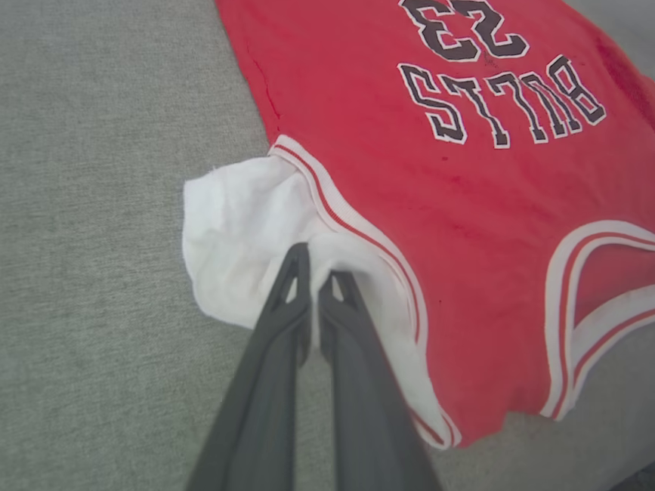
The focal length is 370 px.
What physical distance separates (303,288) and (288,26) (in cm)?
22.8

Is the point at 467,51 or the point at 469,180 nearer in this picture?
the point at 469,180

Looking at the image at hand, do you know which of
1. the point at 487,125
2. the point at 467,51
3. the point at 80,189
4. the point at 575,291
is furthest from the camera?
the point at 467,51

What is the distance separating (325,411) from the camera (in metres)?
0.16

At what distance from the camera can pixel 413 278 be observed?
178 mm

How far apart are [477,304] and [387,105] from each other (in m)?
0.13

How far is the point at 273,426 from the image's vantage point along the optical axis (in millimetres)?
60

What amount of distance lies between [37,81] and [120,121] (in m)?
0.05

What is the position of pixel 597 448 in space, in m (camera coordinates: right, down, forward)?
(0.130, 0.098, 0.175)

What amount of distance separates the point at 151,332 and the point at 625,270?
25.4 cm

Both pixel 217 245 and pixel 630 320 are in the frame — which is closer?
pixel 217 245

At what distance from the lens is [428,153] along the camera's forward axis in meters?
0.21

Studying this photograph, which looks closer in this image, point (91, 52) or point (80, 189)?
point (80, 189)

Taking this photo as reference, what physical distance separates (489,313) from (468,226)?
47mm

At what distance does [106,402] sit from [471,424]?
149 millimetres

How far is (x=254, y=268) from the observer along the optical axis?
5.71 inches

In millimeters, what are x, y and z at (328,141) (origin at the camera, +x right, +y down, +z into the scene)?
(0, -59, 204)

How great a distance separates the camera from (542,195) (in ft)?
0.71

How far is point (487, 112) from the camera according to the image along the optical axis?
23.5 cm

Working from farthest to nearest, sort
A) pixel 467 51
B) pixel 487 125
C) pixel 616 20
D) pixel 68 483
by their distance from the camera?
pixel 616 20, pixel 467 51, pixel 487 125, pixel 68 483

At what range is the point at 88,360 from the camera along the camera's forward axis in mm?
147

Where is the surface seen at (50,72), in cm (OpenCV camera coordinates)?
(-15.3, -9.5, 19.3)

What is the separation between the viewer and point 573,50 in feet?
0.95
